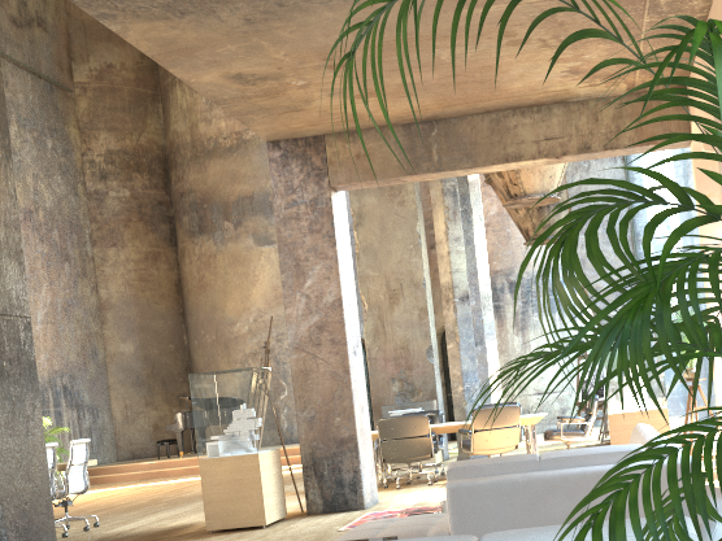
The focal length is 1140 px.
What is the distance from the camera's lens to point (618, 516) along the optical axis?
5.36ft

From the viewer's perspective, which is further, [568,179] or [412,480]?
[568,179]

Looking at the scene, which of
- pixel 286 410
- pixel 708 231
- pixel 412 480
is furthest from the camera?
pixel 286 410

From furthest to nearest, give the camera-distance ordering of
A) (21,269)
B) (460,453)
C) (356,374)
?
(460,453) > (356,374) > (21,269)

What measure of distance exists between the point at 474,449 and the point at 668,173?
125ft

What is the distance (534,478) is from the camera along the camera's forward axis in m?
5.98

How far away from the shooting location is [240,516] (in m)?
10.9

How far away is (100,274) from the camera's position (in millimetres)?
27050

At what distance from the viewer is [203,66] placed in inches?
370

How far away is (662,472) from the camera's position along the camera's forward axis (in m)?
5.84

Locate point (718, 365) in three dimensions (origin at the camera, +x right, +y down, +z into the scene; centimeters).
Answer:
(353, 92, 1100)

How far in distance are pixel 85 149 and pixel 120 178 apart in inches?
38.0

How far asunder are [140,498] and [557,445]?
22.8 ft

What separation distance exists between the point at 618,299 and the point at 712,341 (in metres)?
0.69

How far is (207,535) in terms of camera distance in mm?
10826

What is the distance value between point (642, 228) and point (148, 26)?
1806 cm

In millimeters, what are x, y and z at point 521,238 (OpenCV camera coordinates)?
(3489, -703, 24888)

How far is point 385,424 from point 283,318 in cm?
1236

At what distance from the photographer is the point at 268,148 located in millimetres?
12083

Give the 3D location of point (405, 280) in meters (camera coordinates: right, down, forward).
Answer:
(0.74, 0.18, 18.73)

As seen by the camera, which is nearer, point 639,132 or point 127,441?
point 639,132

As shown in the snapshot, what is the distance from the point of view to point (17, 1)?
1001 inches
